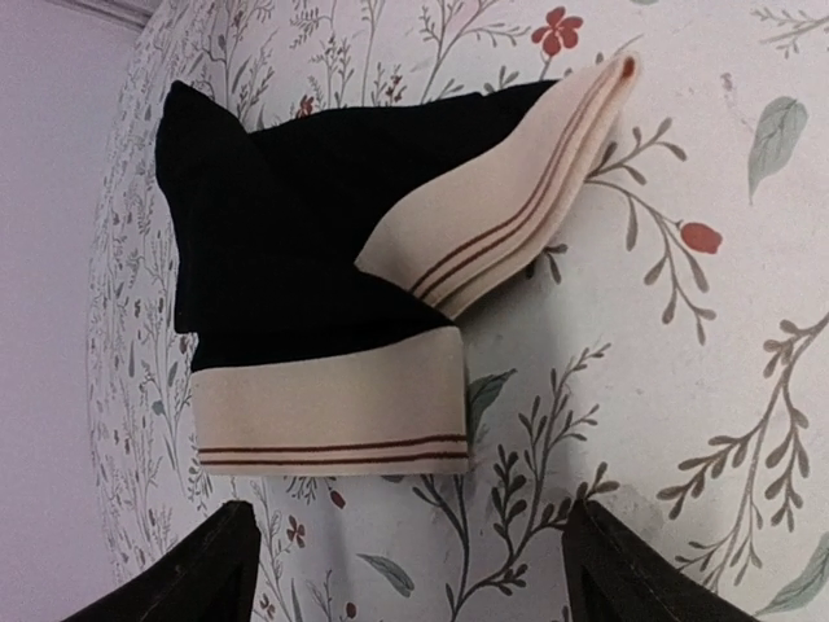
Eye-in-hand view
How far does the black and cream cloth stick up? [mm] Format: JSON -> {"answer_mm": 47}
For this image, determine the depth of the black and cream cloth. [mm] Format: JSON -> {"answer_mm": 132}
